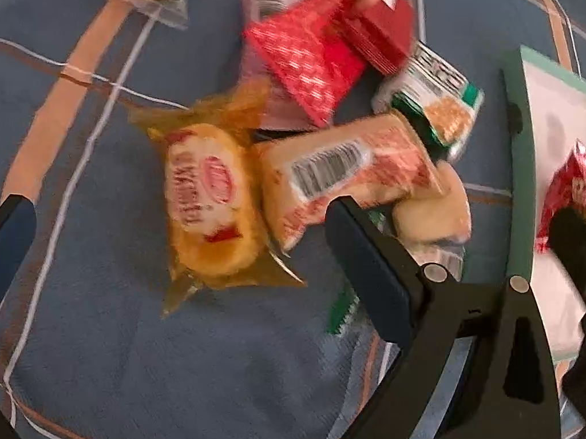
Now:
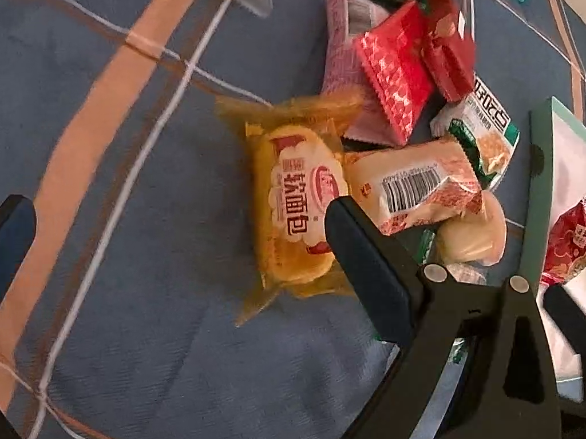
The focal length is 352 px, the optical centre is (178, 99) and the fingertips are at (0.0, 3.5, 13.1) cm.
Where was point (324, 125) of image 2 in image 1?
[220, 119]
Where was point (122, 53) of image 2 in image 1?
[59, 84]
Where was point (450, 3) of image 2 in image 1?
out of view
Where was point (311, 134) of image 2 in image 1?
[211, 130]
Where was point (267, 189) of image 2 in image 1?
[166, 185]
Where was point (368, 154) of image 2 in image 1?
[280, 141]
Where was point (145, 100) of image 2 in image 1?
[79, 122]
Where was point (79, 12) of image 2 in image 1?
[23, 54]
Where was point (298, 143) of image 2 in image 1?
[187, 138]
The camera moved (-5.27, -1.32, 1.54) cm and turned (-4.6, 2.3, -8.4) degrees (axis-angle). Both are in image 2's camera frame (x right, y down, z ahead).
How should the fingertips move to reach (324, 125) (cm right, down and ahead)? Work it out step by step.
Same point in image 1: (220, 119)
Lens distortion: too large to triangulate
Depth by eye ≈ 14.5 cm
Right of the camera ≈ 6.4 cm
Down from the camera ≈ 1.1 cm
Offset = (right, down, depth) - fingertips = (6.4, 1.1, 14.5) - (0.0, 3.5, 13.1) = (6.4, -2.4, 1.4) cm
Between the fingers? no
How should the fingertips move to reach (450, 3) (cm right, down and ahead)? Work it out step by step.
Same point in image 1: out of view, so can't triangulate
Depth by eye ≈ 18.2 cm
Right of the camera ≈ 18.7 cm
Down from the camera ≈ -6.6 cm
Offset = (right, down, depth) - fingertips = (18.7, -6.6, 18.2) - (0.0, 3.5, 13.1) = (18.7, -10.1, 5.1) cm
Between the fingers? no
